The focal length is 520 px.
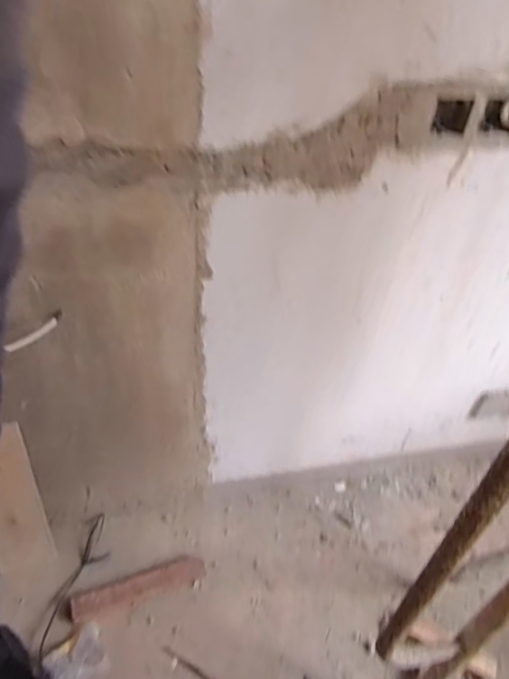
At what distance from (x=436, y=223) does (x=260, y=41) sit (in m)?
0.491

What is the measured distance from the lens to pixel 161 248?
3.093 ft

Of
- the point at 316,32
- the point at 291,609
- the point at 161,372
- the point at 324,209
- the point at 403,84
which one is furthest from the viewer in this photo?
the point at 291,609

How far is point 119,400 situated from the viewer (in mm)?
1203

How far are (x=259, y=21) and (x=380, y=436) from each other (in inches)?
45.07

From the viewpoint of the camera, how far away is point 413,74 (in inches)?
32.25

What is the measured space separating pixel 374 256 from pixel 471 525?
2.314 ft

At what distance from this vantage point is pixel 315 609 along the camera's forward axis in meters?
1.343

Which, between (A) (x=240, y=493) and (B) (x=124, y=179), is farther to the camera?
(A) (x=240, y=493)

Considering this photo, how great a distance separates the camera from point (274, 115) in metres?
0.815

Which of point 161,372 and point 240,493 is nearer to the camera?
point 161,372

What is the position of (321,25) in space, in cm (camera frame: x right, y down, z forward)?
(9.5, -44.4, 74.2)

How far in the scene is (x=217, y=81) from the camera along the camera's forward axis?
764 millimetres

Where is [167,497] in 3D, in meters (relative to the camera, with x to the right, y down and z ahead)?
(-0.247, 0.449, 1.485)

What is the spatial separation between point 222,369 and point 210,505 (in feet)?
1.799

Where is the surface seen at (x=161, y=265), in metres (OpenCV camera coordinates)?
(-0.172, -0.137, 0.967)

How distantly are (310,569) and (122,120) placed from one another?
1.198m

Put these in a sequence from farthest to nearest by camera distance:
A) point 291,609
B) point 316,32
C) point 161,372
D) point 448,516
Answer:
point 448,516
point 291,609
point 161,372
point 316,32

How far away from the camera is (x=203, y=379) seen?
118.1cm

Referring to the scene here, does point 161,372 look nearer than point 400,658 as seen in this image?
No

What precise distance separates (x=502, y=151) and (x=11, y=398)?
1.072 meters

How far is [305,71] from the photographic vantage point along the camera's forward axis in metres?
0.779

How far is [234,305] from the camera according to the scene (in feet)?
3.476
